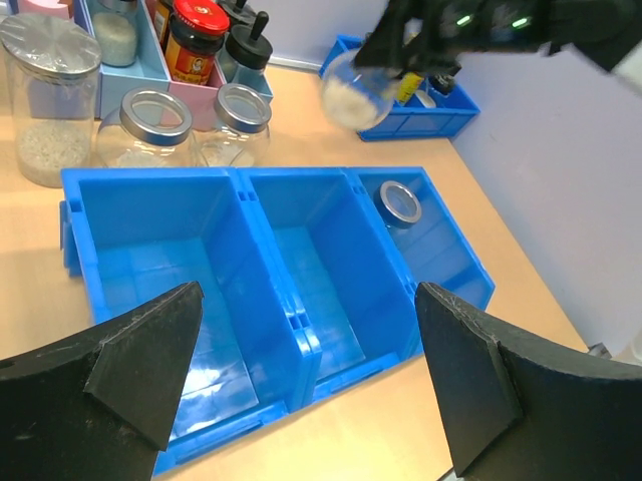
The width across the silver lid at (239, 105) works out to 65 mm.
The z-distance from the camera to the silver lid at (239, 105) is 460 mm.
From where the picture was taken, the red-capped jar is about 446 mm away.
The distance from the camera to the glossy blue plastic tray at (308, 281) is 507 mm.
